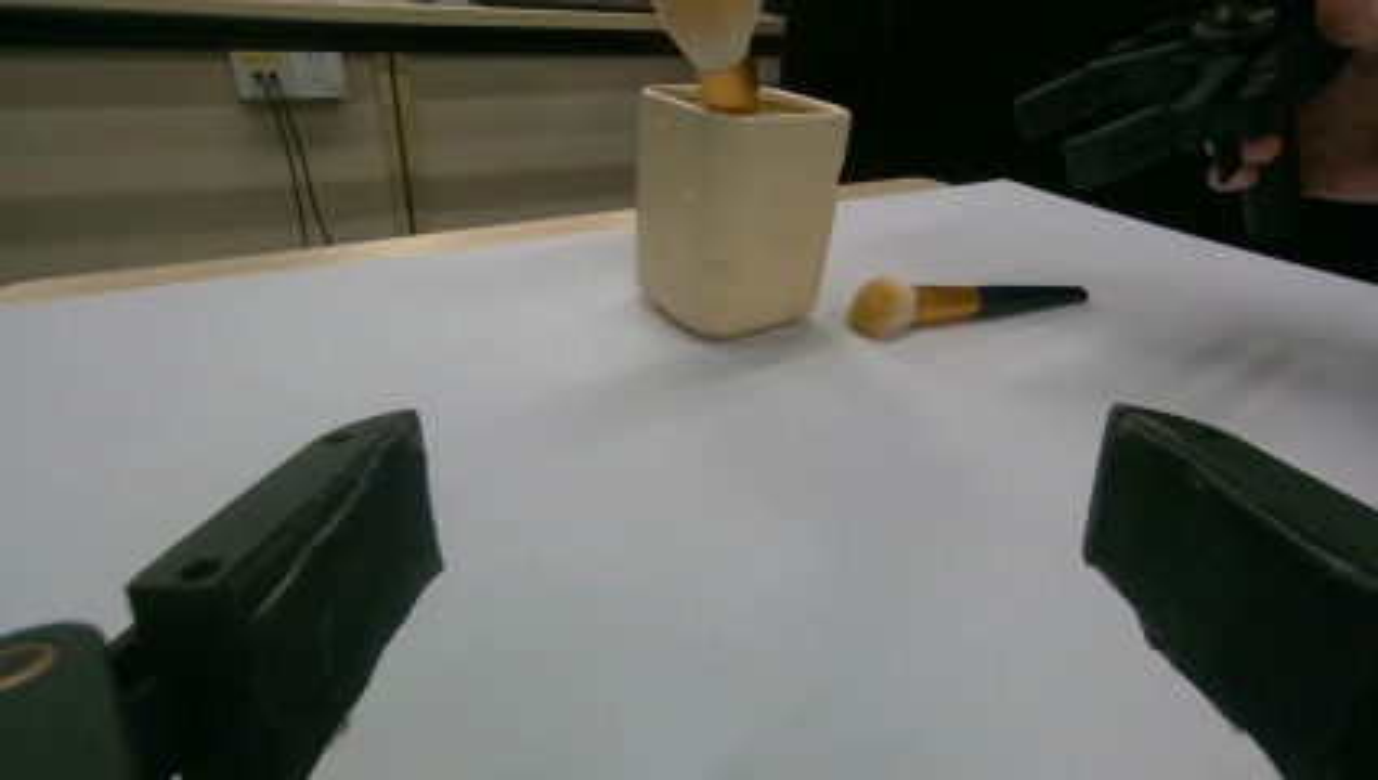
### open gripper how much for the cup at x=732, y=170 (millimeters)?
97 millimeters

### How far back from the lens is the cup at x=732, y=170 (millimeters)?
307 millimeters

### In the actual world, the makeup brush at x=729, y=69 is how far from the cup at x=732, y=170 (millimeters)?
41 millimeters

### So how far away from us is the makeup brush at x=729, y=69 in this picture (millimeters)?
285 millimeters

